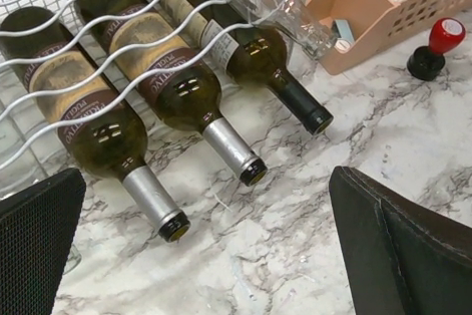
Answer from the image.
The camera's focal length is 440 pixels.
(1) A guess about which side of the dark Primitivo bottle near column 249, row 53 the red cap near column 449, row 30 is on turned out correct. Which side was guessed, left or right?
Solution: right
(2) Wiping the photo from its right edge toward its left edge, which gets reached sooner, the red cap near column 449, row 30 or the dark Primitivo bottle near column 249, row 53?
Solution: the red cap
